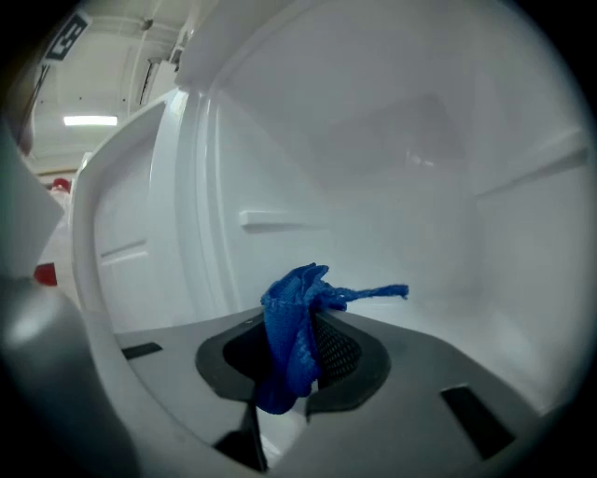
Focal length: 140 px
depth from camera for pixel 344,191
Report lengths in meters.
0.190 m

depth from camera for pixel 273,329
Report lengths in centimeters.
7.9 cm

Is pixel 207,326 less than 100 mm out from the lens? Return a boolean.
true

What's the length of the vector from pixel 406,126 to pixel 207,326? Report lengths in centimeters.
27.3 cm

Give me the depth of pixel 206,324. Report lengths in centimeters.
6.4 cm

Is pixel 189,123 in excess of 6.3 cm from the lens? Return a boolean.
true

